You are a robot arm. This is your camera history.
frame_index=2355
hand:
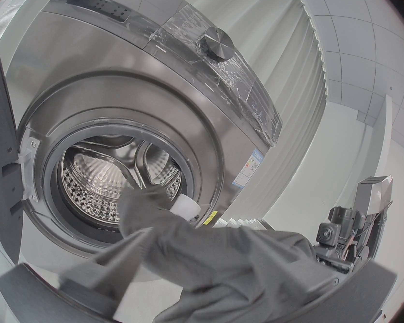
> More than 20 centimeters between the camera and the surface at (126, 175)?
Yes
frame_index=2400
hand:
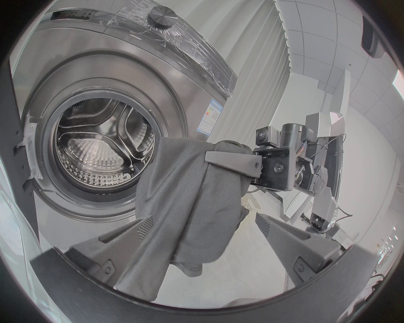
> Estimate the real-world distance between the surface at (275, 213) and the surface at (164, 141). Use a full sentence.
In the real scene, the surface at (275, 213) and the surface at (164, 141) are separated by 198.6 centimeters, point to point.
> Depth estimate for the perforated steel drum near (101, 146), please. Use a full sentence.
As far as I can tell, the perforated steel drum near (101, 146) is 39.0 centimeters from the camera.
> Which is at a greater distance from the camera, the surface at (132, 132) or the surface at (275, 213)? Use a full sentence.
In terms of distance to the camera, between the surface at (132, 132) and the surface at (275, 213) the larger belongs to the surface at (275, 213).
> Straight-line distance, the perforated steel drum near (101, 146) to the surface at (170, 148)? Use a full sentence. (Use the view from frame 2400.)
The actual distance between the perforated steel drum near (101, 146) and the surface at (170, 148) is close to 51.5 centimeters.
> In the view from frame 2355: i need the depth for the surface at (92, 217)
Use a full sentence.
Measured from the camera, the surface at (92, 217) is 25.2 centimeters away.
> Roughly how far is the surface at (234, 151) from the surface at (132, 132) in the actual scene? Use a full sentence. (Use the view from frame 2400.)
Taking depth into account, the surface at (234, 151) and the surface at (132, 132) are 52.0 centimeters apart.
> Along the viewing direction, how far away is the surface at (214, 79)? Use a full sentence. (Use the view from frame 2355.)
The camera sees the surface at (214, 79) at a depth of 18.1 centimeters.
